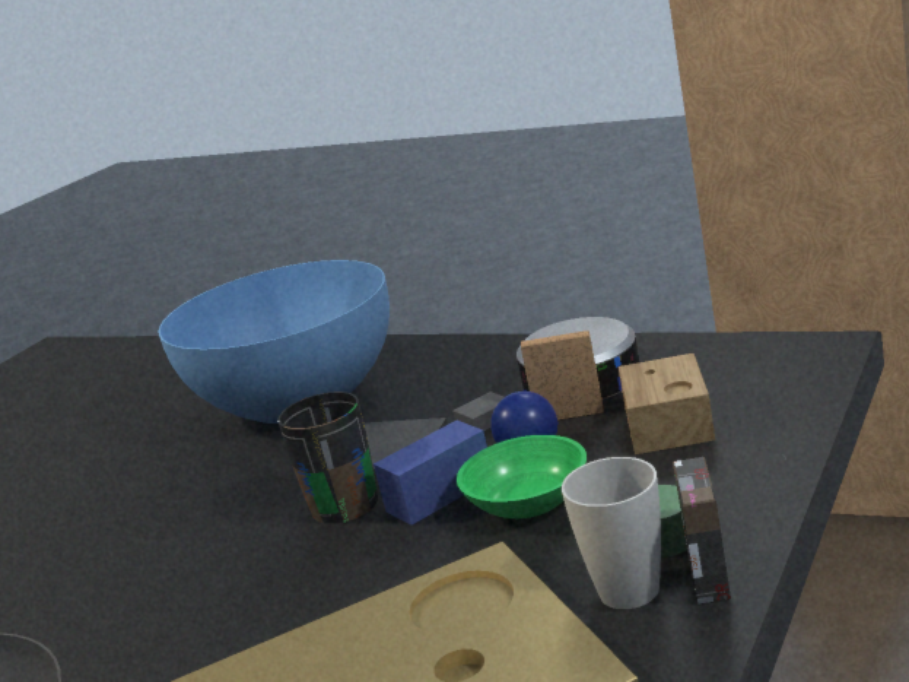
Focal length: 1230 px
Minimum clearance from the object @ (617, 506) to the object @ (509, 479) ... 6.1 centimeters
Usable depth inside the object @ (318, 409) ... 6.3 centimeters
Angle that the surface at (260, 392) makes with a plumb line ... 24 degrees
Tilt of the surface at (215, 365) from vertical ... 5 degrees
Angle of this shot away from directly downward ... 69 degrees
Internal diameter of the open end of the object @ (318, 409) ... 4.7 centimeters
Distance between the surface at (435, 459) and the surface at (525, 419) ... 6.3 centimeters
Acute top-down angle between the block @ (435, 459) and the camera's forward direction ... 58 degrees
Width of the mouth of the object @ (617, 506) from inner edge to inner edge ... 4.5 centimeters
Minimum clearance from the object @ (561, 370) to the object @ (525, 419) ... 2.1 centimeters
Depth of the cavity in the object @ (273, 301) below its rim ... 7.9 centimeters
